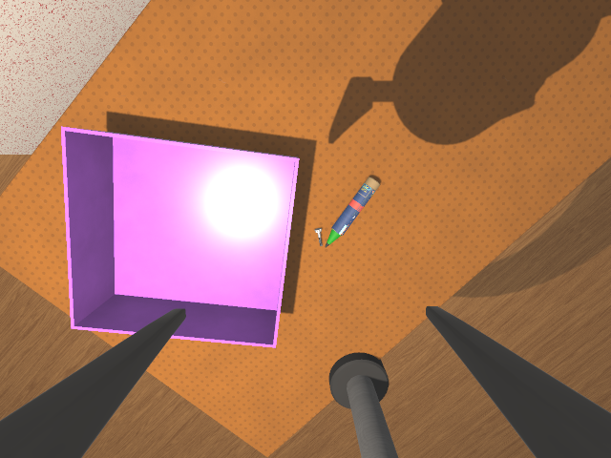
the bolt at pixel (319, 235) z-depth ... 16.7 inches.
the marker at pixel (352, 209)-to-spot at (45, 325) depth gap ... 38.3 inches.
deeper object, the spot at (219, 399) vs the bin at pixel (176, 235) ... The spot at (219, 399).
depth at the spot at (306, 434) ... 61.9 inches.
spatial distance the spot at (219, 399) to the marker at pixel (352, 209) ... 14.3 inches.
